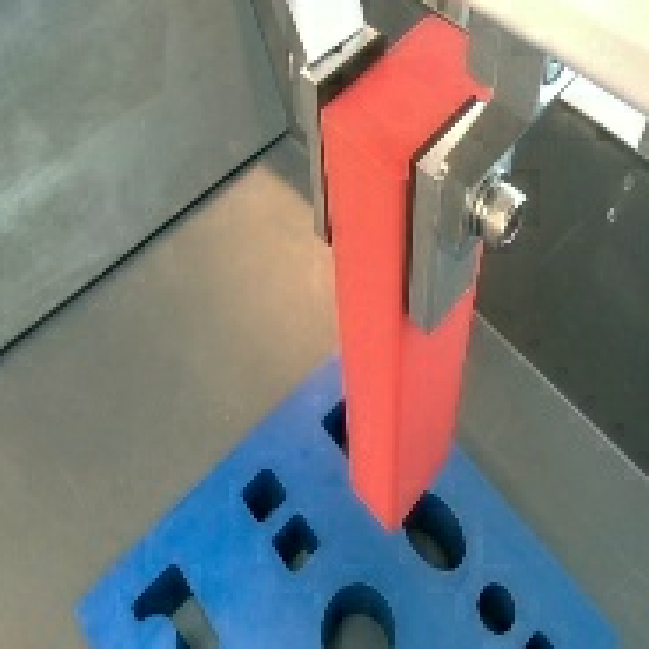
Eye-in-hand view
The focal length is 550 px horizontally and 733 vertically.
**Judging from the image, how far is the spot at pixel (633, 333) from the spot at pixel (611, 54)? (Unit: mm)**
360 millimetres

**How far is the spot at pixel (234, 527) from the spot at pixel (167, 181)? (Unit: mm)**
290 millimetres

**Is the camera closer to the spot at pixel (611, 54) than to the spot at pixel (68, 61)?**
Yes

